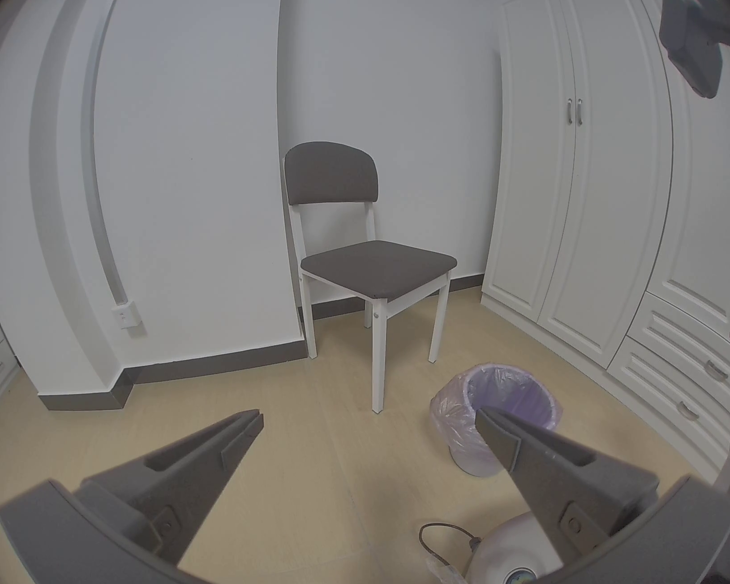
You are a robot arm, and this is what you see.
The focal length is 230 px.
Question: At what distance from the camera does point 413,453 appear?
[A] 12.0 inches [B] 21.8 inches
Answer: B

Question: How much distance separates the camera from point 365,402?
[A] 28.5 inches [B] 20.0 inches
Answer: A

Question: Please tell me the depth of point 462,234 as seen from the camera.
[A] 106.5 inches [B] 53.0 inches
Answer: B

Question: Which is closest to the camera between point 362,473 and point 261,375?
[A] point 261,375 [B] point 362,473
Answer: B

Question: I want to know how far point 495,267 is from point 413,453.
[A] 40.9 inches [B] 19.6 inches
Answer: A

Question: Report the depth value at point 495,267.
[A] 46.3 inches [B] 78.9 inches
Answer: A

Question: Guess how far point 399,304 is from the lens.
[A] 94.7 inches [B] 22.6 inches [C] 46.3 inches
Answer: B

